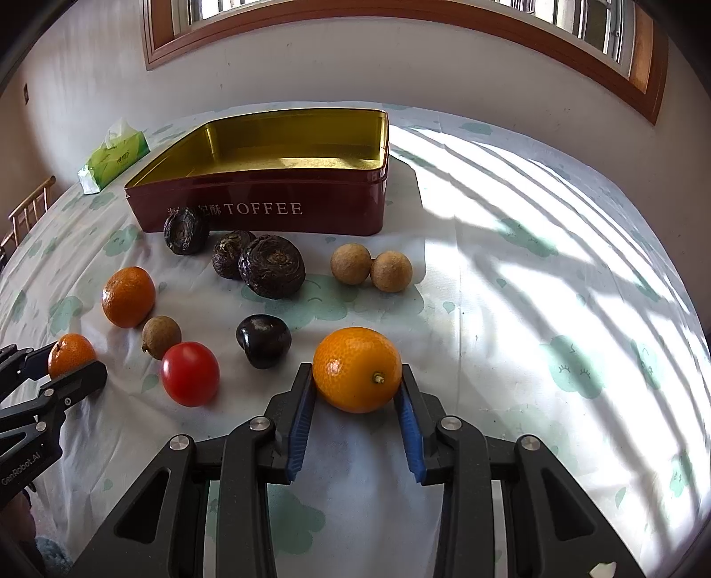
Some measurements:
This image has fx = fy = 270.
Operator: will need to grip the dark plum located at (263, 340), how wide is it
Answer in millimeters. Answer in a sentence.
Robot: The span of the dark plum located at (263, 340) from edge to edge is 24 mm.
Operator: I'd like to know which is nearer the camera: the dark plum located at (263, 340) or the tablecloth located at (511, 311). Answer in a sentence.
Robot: In this photo, of the dark plum located at (263, 340) and the tablecloth located at (511, 311), the one closer to the camera is the dark plum.
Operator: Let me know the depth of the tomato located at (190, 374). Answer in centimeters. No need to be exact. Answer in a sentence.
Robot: The tomato located at (190, 374) has a depth from the camera of 10 cm.
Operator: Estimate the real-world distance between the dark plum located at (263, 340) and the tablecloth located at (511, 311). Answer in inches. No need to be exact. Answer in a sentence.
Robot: The dark plum located at (263, 340) and the tablecloth located at (511, 311) sit about 6 in from each other.
